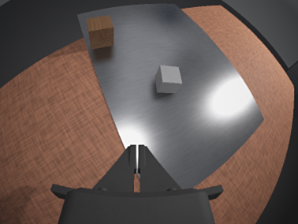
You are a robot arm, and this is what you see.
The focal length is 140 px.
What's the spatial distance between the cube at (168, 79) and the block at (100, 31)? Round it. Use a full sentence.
The distance separating the cube at (168, 79) and the block at (100, 31) is roughly 14 cm.
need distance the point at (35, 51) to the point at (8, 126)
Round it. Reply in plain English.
Straight-line distance, the point at (35, 51) to the point at (8, 126): 149 cm.
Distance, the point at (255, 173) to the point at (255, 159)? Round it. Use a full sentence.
The direct distance between the point at (255, 173) and the point at (255, 159) works out to 3 cm.
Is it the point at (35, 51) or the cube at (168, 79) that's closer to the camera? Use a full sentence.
Of the point at (35, 51) and the cube at (168, 79), the camera is closer to the cube at (168, 79).
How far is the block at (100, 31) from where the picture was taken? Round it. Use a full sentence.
In camera coordinates, the block at (100, 31) has a depth of 20 cm.
